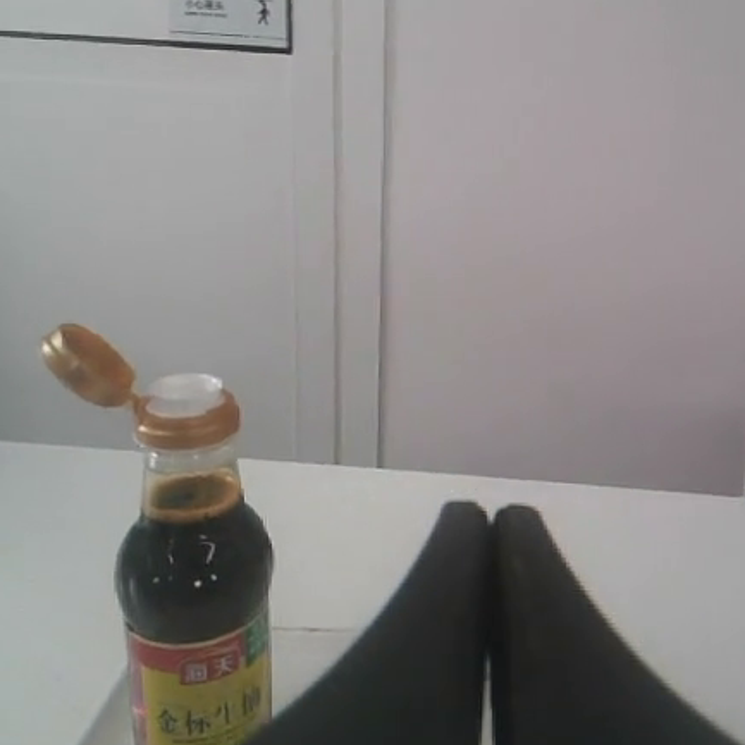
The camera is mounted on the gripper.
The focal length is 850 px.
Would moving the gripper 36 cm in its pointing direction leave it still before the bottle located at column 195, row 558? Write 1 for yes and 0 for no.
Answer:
0
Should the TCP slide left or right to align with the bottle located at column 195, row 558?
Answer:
Confirmed: left.
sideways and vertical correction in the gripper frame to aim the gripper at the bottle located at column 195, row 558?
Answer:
It's 12.0 cm to the left and 13.8 cm down in the gripper's frame.
